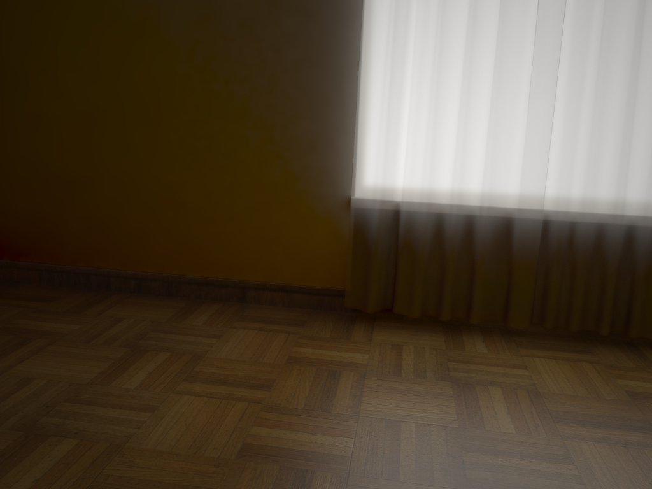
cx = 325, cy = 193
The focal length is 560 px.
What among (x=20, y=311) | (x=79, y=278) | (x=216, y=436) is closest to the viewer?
(x=216, y=436)

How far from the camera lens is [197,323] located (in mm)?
2113

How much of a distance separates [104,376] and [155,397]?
21 centimetres

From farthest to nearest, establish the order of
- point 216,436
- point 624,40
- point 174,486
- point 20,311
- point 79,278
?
point 79,278, point 20,311, point 624,40, point 216,436, point 174,486

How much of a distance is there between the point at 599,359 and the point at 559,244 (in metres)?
0.41

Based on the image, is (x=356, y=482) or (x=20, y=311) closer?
(x=356, y=482)

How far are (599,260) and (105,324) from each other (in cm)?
183

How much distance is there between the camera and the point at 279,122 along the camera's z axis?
226 cm

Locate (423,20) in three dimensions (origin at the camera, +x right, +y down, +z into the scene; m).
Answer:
(0.35, -0.63, 2.04)

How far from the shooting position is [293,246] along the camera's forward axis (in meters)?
2.31

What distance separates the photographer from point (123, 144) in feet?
7.76

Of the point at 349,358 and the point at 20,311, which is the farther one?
the point at 20,311

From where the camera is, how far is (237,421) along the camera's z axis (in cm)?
144

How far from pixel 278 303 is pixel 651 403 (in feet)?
4.44

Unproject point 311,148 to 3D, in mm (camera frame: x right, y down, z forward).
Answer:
(-60, -181, 2254)

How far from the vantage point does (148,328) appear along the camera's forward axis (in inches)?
80.1

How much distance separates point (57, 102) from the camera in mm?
2388

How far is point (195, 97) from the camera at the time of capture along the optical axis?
2.30m

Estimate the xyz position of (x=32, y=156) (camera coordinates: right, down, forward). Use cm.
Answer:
(-127, -16, 243)

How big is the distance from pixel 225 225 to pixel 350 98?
2.40ft

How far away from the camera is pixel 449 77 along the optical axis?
81.7 inches

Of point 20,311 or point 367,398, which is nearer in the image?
point 367,398

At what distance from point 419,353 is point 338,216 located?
63 centimetres
